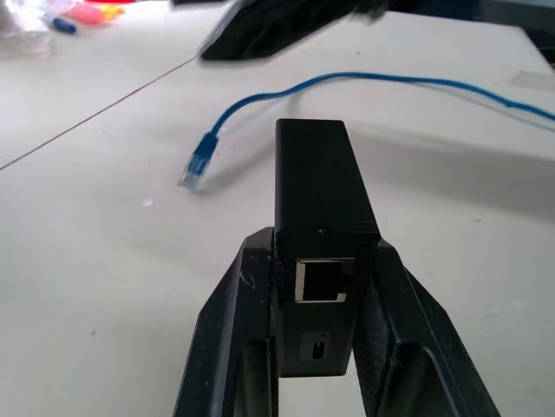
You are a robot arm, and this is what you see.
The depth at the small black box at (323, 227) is 2.8 inches.
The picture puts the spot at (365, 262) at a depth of 2.9 inches.
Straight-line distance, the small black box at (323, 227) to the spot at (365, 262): 0.5 inches.
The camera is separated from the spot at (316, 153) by 3.7 inches.
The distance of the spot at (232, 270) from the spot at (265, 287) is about 0.5 inches.
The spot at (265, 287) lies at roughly 2.8 inches from the camera.
